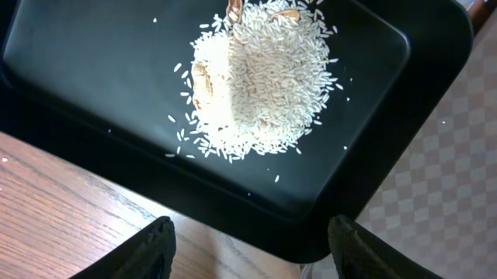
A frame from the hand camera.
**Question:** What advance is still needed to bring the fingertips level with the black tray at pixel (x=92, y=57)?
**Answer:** Around 10.8 cm forward.

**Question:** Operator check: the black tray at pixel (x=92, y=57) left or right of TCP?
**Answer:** For the black tray at pixel (x=92, y=57), it's left.

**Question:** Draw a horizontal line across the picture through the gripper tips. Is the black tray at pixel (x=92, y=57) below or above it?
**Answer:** The black tray at pixel (x=92, y=57) appears above the gripper tips in the picture.

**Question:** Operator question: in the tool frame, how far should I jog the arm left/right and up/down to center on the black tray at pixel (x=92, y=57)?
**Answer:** Move the gripper 10.8 cm left and 4.8 cm up.

